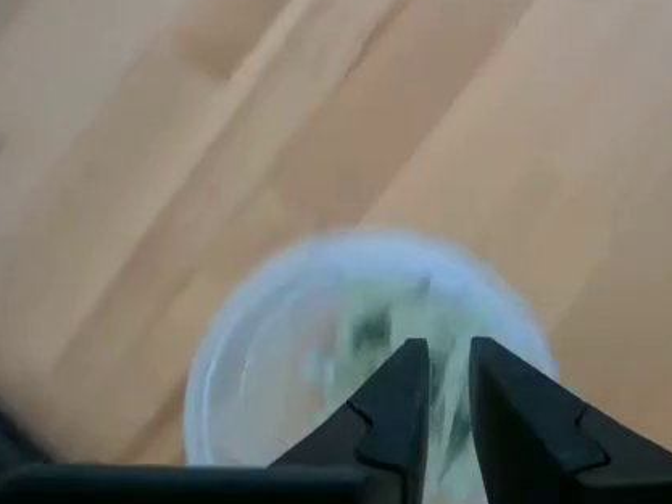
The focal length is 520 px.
At what distance from the camera does the point at (292, 181) appear?
Close to 24.4 centimetres.
Farther one, the point at (584, 404) or the point at (31, 86)?
The point at (31, 86), it's more distant.
Tell me the distance from the viewpoint to the point at (131, 60).
That's 26.8 centimetres.
